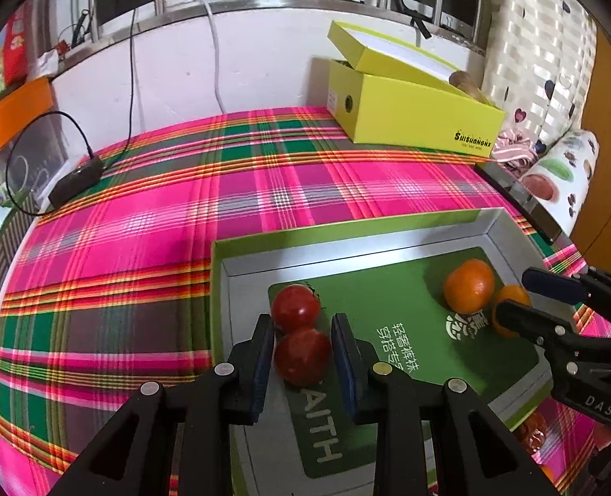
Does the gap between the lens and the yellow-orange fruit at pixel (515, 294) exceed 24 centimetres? No.
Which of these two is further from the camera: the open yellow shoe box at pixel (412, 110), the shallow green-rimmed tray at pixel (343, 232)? The open yellow shoe box.
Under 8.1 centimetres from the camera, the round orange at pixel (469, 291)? No.
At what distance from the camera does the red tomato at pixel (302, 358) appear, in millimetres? Around 107 millimetres.
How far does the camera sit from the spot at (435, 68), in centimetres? Around 32.7 centimetres.
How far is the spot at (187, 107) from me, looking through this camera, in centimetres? Around 39.3 centimetres.
